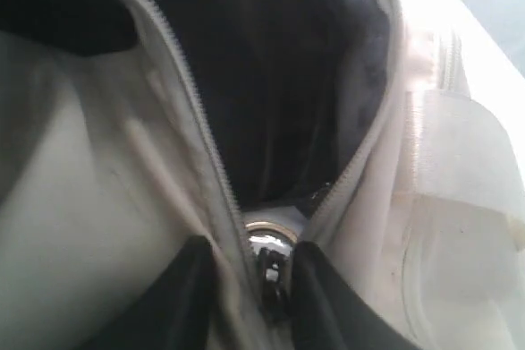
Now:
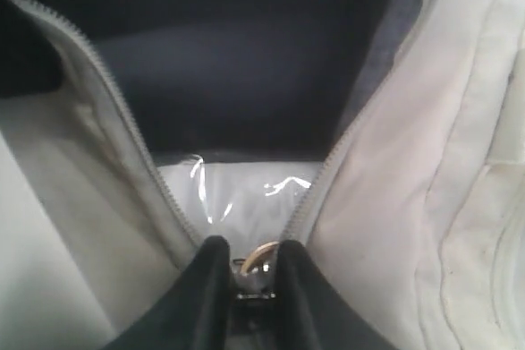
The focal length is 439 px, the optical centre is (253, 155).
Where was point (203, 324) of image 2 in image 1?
on the gripper
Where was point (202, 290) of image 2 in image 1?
on the gripper
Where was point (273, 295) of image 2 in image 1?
on the gripper
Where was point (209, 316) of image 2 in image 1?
on the gripper
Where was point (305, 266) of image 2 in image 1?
on the gripper
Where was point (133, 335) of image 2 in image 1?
on the gripper
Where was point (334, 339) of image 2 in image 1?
on the gripper
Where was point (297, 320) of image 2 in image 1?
on the gripper
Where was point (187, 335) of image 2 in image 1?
on the gripper
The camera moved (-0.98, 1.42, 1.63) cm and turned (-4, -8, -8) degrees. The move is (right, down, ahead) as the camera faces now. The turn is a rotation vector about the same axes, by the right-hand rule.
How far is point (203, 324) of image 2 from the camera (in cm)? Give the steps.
Same point in image 1: it moves with the camera, so can't triangulate
Estimated depth: about 7.7 cm
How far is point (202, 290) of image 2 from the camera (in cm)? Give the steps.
Same point in image 1: it moves with the camera, so can't triangulate
Estimated depth: about 8.8 cm
